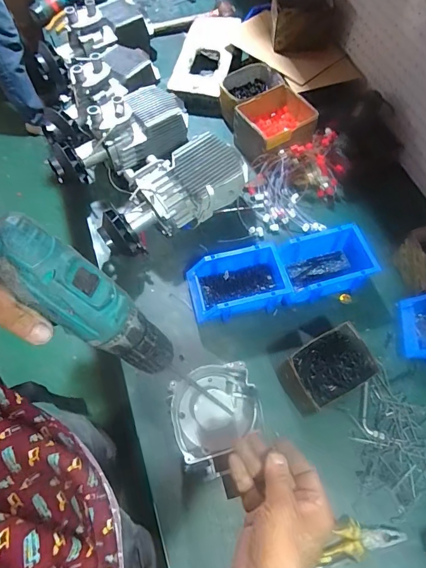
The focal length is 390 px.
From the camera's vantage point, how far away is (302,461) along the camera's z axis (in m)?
0.407

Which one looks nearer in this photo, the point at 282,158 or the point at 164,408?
the point at 164,408

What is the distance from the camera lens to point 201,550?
0.601 m

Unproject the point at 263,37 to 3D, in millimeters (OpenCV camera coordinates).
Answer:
(137, -665, 1042)

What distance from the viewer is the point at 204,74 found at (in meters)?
1.081

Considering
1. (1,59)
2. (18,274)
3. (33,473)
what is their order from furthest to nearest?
(1,59), (33,473), (18,274)

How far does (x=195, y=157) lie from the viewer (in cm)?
77.8

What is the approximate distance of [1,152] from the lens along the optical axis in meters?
2.008

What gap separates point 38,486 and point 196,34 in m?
1.183

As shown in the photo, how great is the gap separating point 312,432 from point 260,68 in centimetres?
87.2

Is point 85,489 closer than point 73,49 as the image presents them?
Yes

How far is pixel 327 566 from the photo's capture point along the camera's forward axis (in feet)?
1.932

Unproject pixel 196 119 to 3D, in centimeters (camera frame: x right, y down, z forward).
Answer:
(-4.6, -44.8, 105.4)

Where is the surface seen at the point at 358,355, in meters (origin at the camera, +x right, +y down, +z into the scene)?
(0.246, 0.121, 0.655)

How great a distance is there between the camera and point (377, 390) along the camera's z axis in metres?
0.693

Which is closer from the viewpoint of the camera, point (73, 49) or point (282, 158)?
point (282, 158)

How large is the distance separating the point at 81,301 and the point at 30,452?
0.136 metres

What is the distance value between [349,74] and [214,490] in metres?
0.981

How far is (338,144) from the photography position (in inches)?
33.75

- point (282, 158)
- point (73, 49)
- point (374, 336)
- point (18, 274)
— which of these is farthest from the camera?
point (73, 49)

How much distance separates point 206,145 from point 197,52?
18.81 inches

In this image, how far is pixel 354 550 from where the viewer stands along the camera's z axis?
1.891ft

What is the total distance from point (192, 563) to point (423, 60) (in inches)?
39.81
